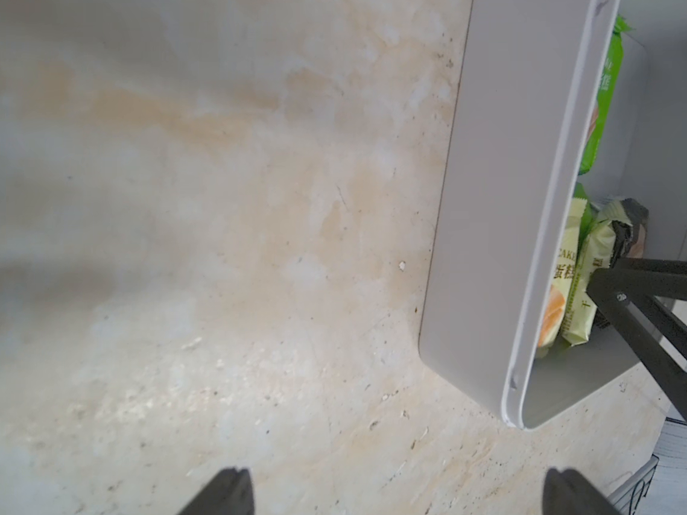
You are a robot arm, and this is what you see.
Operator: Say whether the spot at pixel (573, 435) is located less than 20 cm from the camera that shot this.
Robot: no
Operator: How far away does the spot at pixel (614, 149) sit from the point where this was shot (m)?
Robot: 0.244 m
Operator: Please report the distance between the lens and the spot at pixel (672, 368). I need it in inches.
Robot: 6.6 in
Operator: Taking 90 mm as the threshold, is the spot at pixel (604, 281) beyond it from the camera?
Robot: yes
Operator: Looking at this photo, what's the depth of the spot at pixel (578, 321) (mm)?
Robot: 218 mm
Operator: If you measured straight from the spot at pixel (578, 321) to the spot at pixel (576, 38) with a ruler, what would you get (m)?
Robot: 0.150 m
